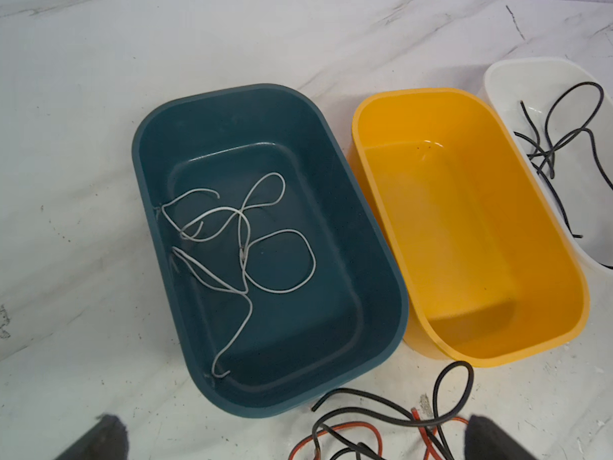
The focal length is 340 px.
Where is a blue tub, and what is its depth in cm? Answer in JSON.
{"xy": [319, 333], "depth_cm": 29.5}
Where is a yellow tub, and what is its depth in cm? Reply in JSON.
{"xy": [463, 212], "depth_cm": 37.0}
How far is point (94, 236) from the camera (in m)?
0.297
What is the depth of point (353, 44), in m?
0.443
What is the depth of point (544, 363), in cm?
32.5
